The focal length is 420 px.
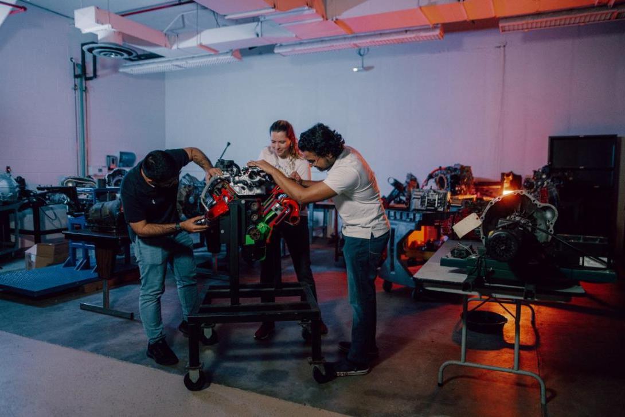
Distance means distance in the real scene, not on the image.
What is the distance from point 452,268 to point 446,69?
513cm

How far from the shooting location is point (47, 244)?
466 centimetres

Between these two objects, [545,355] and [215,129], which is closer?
[545,355]

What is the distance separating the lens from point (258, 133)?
26.2 ft

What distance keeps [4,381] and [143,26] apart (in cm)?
499

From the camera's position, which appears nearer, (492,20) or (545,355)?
(545,355)

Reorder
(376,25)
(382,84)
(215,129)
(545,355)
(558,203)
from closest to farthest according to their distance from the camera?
(545,355) < (558,203) < (376,25) < (382,84) < (215,129)

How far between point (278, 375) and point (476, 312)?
1718 mm

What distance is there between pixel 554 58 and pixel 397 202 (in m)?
3.23

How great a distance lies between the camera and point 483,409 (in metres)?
2.09

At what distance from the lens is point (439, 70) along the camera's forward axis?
6.54 m

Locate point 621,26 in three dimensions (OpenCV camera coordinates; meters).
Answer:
(4.00, -2.36, 5.48)

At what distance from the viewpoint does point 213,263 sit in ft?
15.5

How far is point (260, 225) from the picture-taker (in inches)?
86.0

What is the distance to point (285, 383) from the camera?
2328mm

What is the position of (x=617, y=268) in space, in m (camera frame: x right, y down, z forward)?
(3.61, 0.71, 5.00)

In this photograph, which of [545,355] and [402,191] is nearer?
[545,355]

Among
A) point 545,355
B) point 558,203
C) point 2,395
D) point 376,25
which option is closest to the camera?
point 2,395

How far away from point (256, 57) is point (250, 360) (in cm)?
650

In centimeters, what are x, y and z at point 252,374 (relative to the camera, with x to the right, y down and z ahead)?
(-35, 95, 244)

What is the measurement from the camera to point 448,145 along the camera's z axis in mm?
6562

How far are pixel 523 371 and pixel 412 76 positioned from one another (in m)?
5.47

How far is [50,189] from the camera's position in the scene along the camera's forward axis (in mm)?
4766
